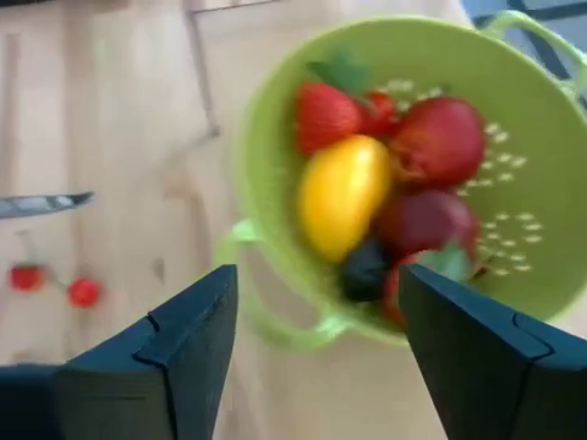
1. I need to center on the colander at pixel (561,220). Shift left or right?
right
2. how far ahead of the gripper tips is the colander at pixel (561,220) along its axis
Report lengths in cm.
6.3 centimeters
